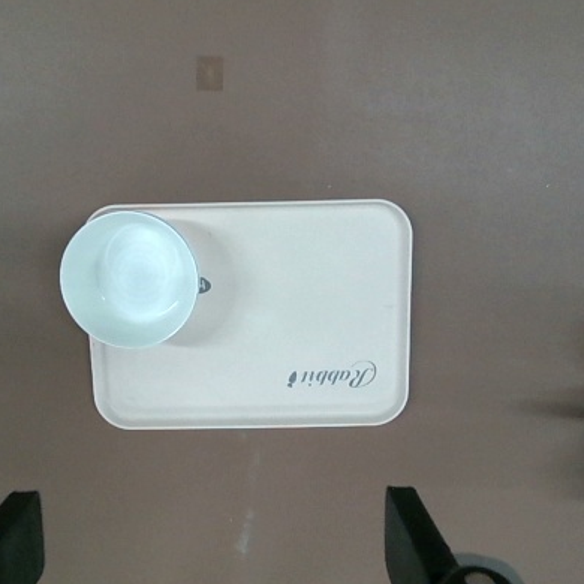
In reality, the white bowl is 0.120 m wide.
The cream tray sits 0.565 m from the camera.
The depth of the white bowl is 0.536 m.
